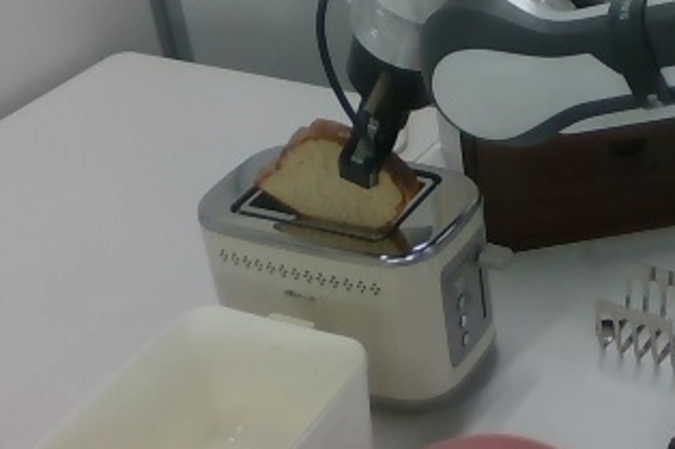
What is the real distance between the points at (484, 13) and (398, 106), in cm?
21.3
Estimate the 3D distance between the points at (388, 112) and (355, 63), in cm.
4.3
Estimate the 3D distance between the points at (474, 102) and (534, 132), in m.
0.04
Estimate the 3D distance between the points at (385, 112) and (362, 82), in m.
0.03
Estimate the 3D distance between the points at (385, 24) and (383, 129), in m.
0.11
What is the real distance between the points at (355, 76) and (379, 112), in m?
0.03
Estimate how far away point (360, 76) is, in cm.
94.4
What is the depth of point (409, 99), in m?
0.95
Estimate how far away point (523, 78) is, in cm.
75.2
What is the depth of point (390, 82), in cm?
93.3
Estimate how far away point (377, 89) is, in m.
0.94
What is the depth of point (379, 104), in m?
0.95
